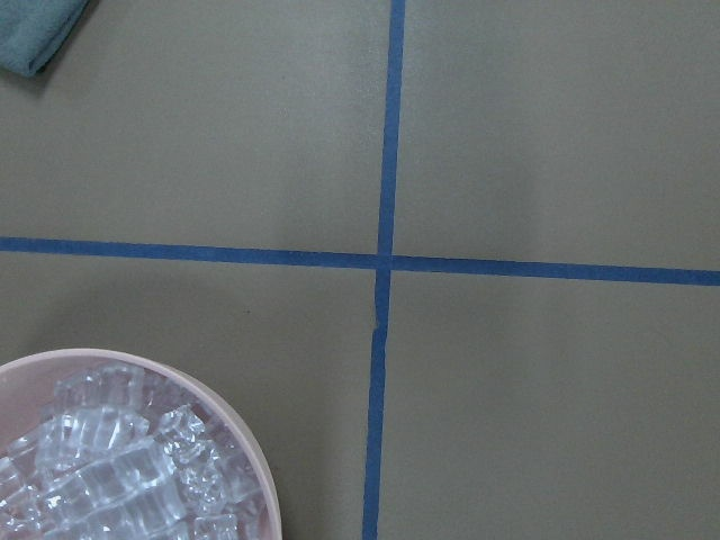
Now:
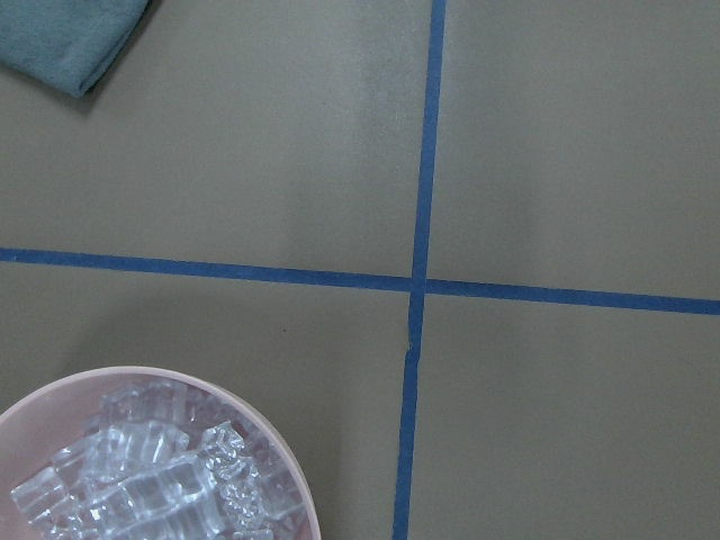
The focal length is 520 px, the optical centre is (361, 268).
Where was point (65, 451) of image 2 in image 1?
[22, 440]
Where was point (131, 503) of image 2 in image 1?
[87, 491]
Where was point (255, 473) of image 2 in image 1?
[216, 456]
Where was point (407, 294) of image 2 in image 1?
[373, 271]
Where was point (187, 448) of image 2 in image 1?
[147, 433]
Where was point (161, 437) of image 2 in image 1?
[117, 422]
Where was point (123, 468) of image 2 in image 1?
[78, 455]
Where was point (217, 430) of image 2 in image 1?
[175, 413]
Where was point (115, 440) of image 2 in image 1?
[68, 427]
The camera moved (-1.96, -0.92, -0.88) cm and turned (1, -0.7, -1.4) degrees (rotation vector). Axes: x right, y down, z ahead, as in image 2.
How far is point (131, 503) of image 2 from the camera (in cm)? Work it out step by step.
In image 1: (87, 491)
Lens distortion: small
Corrected for the turn = (87, 491) rotated by (-1, 0.7, 1.4) degrees = (88, 494)
Parallax in x = 88 - 131 = -43 px
Pixels from centre = 88 - 361 = -273 px
Depth = (focal length * move right - pixels from centre * move ahead) / parallax = (520 * (-1.96) - (-273) * (-0.88)) / (-43) = (-1019.2 - 240.24) / (-43) = -1259.44 / (-43) = 29.3 cm
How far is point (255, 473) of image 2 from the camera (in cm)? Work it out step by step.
In image 1: (216, 456)
Lens distortion: small
Corrected for the turn = (216, 456) rotated by (-1, 0.7, 1.4) degrees = (217, 462)
Parallax in x = 217 - 255 = -38 px
Pixels from centre = 217 - 361 = -144 px
Depth = (focal length * move right - pixels from centre * move ahead) / parallax = (520 * (-1.96) - (-144) * (-0.88)) / (-38) = (-1019.2 - 126.72) / (-38) = -1145.92 / (-38) = 30.2 cm
